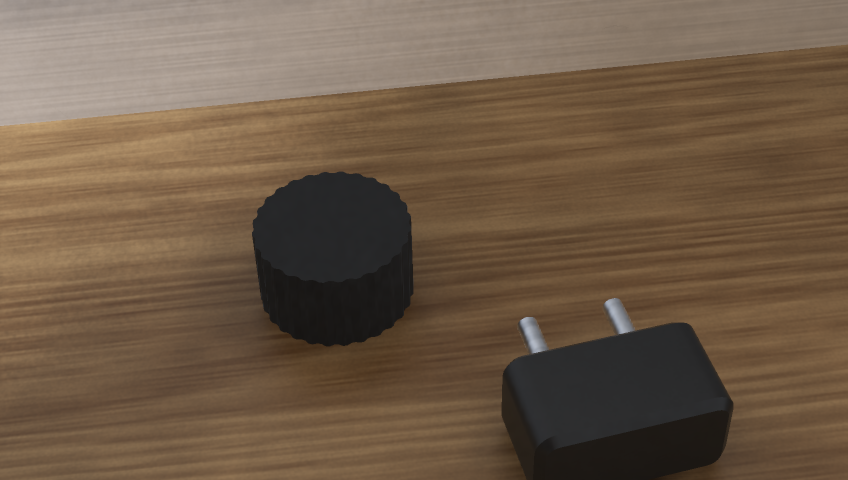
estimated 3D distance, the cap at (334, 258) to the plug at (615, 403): 7 centimeters.
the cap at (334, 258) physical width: 3 centimeters.
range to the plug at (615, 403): 28 centimeters.
